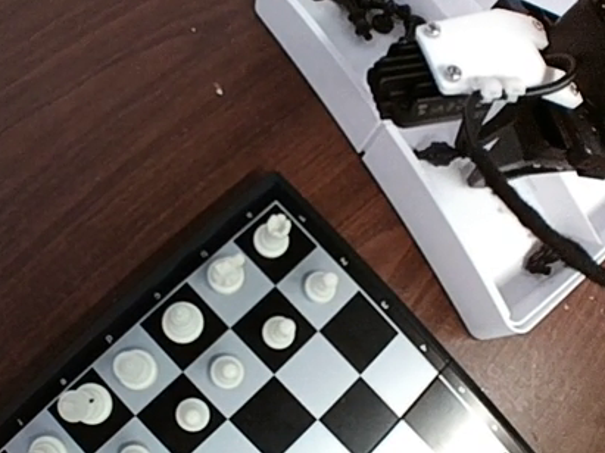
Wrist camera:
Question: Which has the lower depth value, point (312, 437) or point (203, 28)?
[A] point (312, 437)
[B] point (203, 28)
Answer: A

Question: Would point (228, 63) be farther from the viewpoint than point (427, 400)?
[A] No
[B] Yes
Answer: B

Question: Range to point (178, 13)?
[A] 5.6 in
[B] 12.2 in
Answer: B

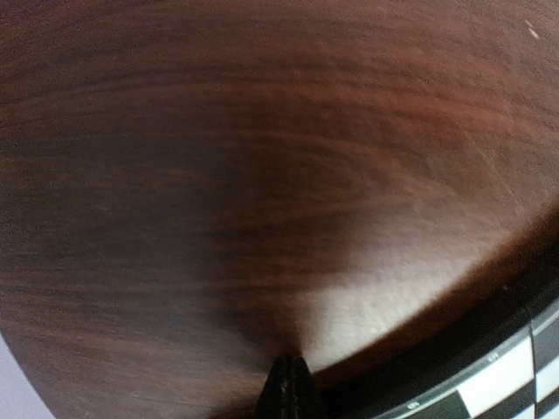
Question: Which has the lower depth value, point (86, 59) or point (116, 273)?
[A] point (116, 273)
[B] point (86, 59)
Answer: B

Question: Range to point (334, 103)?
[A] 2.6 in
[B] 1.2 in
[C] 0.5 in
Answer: A

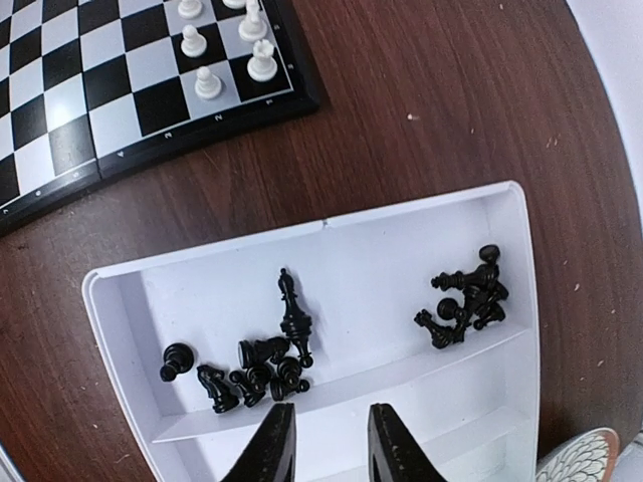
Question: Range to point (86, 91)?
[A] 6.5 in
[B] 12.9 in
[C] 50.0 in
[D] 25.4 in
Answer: A

